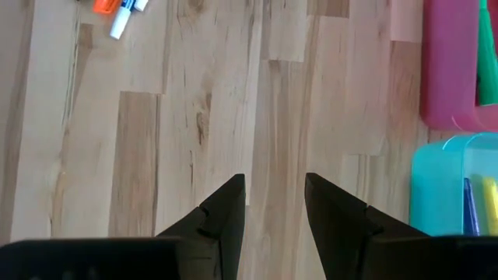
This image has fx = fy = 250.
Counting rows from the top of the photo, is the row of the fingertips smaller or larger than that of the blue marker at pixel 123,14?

The row number is larger for the fingertips.

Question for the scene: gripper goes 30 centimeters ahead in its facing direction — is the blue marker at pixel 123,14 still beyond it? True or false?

False.

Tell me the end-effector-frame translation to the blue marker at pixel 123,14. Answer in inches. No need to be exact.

Shift 5 inches left, 3 inches up and 7 inches forward.

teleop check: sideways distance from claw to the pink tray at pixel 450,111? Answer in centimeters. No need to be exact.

Probably 15 centimeters right.

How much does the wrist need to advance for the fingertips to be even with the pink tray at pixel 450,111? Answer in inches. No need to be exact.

4 inches.

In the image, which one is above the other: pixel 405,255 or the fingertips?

In the image, the fingertips are above pixel 405,255.

